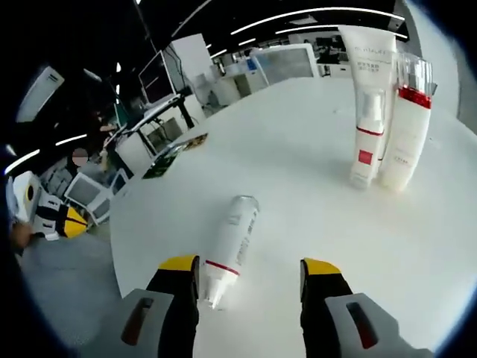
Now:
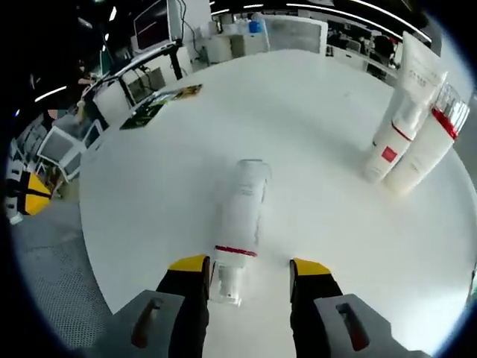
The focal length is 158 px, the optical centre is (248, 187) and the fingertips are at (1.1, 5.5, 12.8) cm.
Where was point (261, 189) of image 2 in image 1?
[248, 219]
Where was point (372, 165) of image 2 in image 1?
[354, 172]
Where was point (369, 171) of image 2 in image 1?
[354, 179]
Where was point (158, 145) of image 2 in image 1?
[174, 191]
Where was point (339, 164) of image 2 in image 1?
[327, 181]
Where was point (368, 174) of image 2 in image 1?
[355, 182]
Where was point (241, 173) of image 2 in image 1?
[233, 207]
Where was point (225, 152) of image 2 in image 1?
[227, 191]
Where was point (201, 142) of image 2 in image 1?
[208, 185]
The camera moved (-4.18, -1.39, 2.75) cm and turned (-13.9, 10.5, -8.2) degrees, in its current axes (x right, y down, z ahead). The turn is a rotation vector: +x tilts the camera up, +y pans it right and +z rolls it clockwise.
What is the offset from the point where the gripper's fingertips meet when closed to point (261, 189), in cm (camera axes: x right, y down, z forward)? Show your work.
Match in image 1: (248, 219)
Lens distortion: small
With the camera's turn undone = (248, 219) rotated by (13.9, -10.5, 8.2) degrees = (217, 178)
Disparity in x = 217 − 261 = -44 px
Pixels from centre = 217 − 248 = -31 px
Depth = (focal length × move right − pixels from centre × move ahead) / disparity = (158 × (-4.18) − (-31) × 2.75) / (-44) = (-660.44 − (-85.25)) / (-44) = -575.19 / (-44) = 13.1 cm
Right of the camera = (x − centre x) × depth / focal length = (261 − 248) × 13.1 / 158 = 1.1 cm
Down from the camera = (y − centre y) × depth / focal length = (189 − 187) × 13.1 / 158 = 0.2 cm
Offset = (right, down, depth) − fingertips = (1.1, 0.2, 13.1) − (1.1, 5.5, 12.8) = (0.0, -5.3, 0.3) cm
Between the fingers? no
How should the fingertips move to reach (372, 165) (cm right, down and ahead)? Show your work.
Match in image 1: (354, 172)
Lens distortion: too large to triangulate
Depth by eye ≈ 13.6 cm
Right of the camera ≈ 13.9 cm
Down from the camera ≈ -2.5 cm
Offset = (right, down, depth) − fingertips = (13.9, -2.5, 13.6) − (1.1, 5.5, 12.8) = (12.8, -8.0, 0.8) cm
Between the fingers? no
